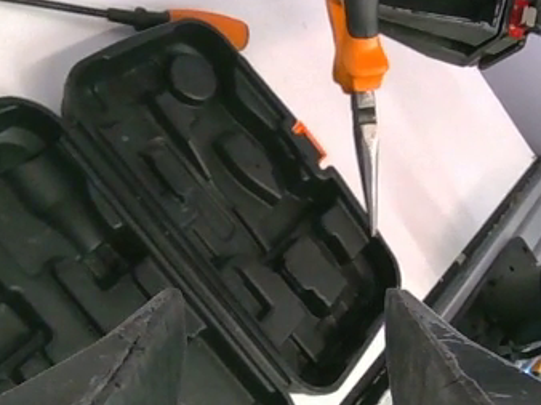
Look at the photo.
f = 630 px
the long screwdriver near (160, 13) depth from viewpoint (mm): 451
point (106, 12) depth from viewpoint (mm): 432
point (498, 165) depth from viewpoint (mm): 685
point (151, 287) depth from viewpoint (mm): 352
point (357, 266) depth from viewpoint (mm): 468
point (424, 52) depth from viewpoint (mm): 346
front-most of point (42, 285), point (477, 340): point (42, 285)
point (42, 285) distance from the long screwdriver near (160, 13) (mm): 225
